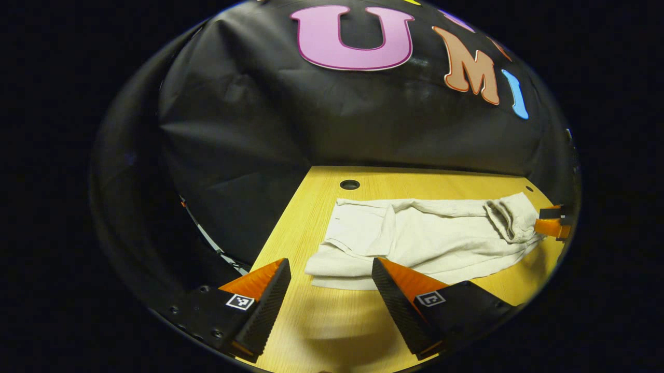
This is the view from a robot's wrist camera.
Would you say the spot at pixel (192, 156) sits under 73 centimeters away from the camera?
(A) No
(B) Yes
Answer: B
distance camera the spot at pixel (227, 250)
(A) 55 centimeters
(B) 87 centimeters
Answer: A
I want to know how far the spot at pixel (363, 146) is from the camera.
(A) 47 centimeters
(B) 22 centimeters
Answer: A
is the spot at pixel (444, 111) closer than 80 centimeters to the camera
(A) No
(B) Yes
Answer: B
Let me know the depth of the cuffs near (342, 259).
(A) 14 centimeters
(B) 22 centimeters
Answer: B
